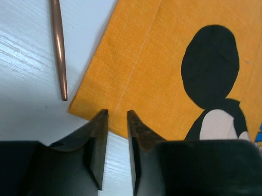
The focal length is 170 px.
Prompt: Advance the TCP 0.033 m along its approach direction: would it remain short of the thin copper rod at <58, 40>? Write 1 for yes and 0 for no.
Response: 1

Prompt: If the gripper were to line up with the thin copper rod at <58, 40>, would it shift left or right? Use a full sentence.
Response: Measured against the claw, the thin copper rod at <58, 40> lies left.

